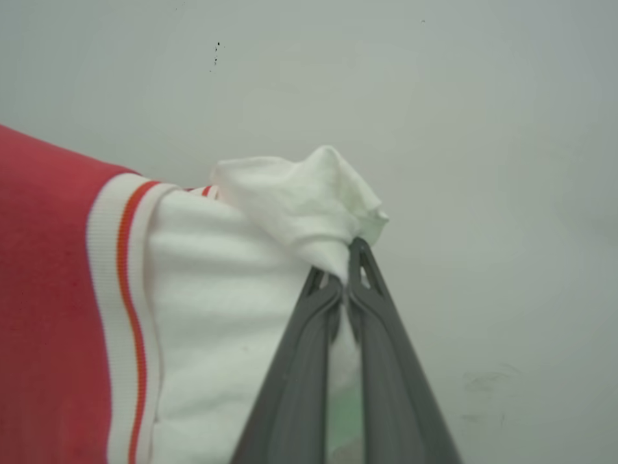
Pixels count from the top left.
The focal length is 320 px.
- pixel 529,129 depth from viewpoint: 0.435 metres
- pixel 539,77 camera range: 0.412 metres
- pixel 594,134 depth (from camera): 0.413 metres
